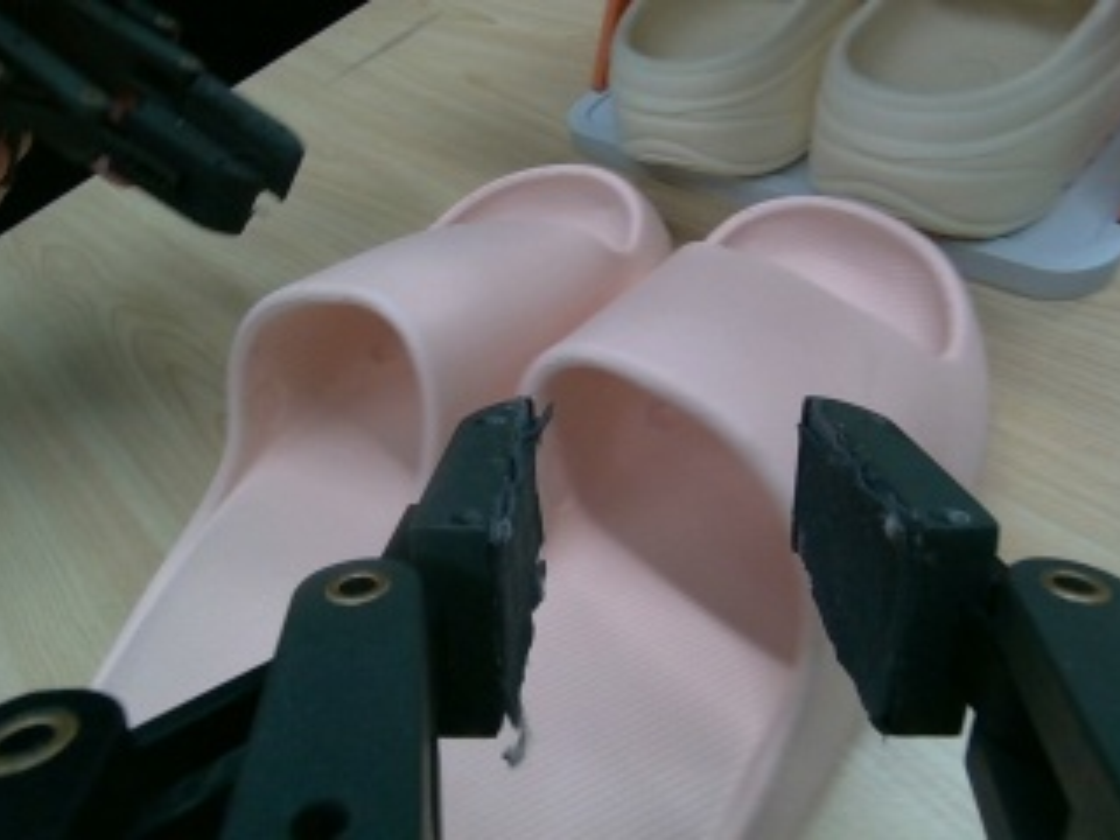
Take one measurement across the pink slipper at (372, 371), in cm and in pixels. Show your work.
Real size ~ 21.8 cm
Endpoints: (119, 634), (571, 166)
Size in pixels = sqrt((571 - 119)**2 + (634 - 166)**2) = 651 px
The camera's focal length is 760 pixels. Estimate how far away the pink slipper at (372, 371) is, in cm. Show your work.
Depth = focal length * real size / size in pixels = 760 * 21.8 / 651 = 25.5 cm
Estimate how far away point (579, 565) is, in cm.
21.8
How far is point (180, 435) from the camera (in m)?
0.302
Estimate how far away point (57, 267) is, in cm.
40.4
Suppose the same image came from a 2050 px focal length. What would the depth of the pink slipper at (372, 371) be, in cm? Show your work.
Depth = focal length * real size / size in pixels = 2050 * 21.8 / 651 = 68.6 cm
